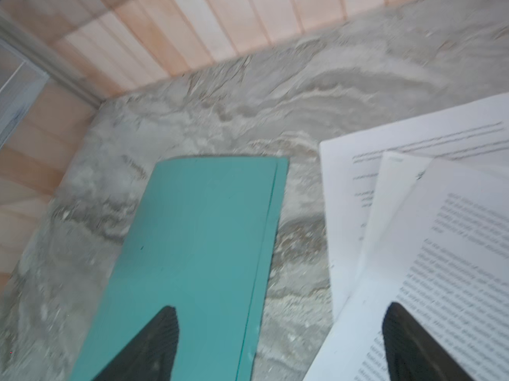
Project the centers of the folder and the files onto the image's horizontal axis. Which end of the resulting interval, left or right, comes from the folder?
Left
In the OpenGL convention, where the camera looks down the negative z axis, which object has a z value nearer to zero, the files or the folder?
The files
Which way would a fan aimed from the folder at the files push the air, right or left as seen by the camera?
Right
